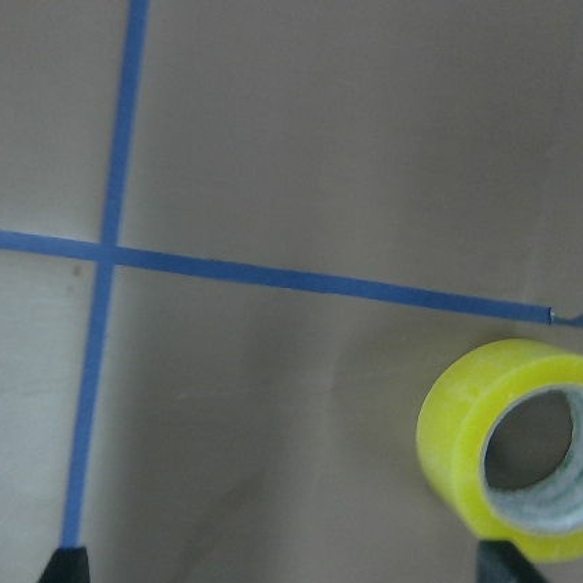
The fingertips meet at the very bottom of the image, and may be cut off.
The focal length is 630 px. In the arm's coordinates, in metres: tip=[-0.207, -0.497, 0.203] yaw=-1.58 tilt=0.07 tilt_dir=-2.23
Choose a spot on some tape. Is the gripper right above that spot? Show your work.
Tape: at (561, 517)
Going straight down, the gripper lands at: (230, 379)
Gap right in the image ≈ 0.182 m
Gap up in the image ≈ -0.076 m
Image right, in the arm's axes = (cos(yaw), sin(yaw)) = (cos(-1.58), sin(-1.58)) = (-0.009, -1.000)
Image up, in the arm's axes = (-sin(yaw), cos(yaw)) = (1.000, -0.009)
Move = gap right * image right + gap up * image up = 0.182 * (-0.009, -1.000) + (-0.076) * (1.000, -0.009) = (-0.078, -0.181) m
New position = tip + move = (-0.207, -0.497) + (-0.078, -0.181) = (-0.285, -0.678) m
Length of the move = sqrt((-0.078)^2 + (-0.181)^2) = 0.197 m
Lined up (within 0.02 m)? 0.197 >= 0.02, so no
